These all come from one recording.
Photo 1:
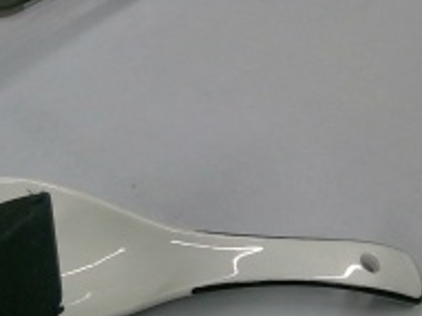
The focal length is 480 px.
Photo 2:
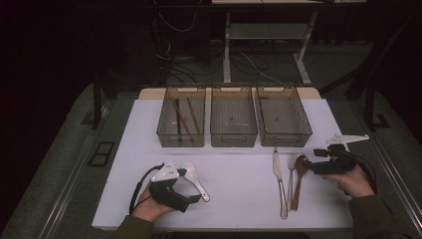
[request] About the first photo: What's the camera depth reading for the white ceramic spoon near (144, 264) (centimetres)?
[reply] Roughly 13.2 centimetres.
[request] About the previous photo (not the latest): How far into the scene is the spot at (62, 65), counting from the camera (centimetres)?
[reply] Roughly 18.9 centimetres.
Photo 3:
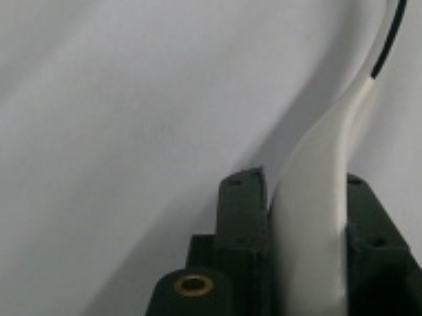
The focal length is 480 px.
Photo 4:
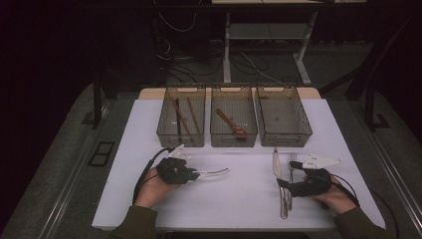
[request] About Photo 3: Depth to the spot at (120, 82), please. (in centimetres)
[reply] Roughly 13.9 centimetres.
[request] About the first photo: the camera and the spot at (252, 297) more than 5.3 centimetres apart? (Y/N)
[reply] Y.
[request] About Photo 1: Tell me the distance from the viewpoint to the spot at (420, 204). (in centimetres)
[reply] Roughly 15.7 centimetres.
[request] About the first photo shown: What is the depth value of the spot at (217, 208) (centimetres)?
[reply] Roughly 15.0 centimetres.
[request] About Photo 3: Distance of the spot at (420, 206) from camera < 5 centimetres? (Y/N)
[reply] N.
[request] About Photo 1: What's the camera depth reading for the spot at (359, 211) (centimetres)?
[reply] Roughly 15.3 centimetres.
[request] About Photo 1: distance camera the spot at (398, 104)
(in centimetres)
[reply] Roughly 18.9 centimetres.
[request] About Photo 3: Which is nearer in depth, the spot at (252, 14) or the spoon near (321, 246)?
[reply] The spoon near (321, 246).
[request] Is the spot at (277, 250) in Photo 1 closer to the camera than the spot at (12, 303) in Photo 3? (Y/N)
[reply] N.
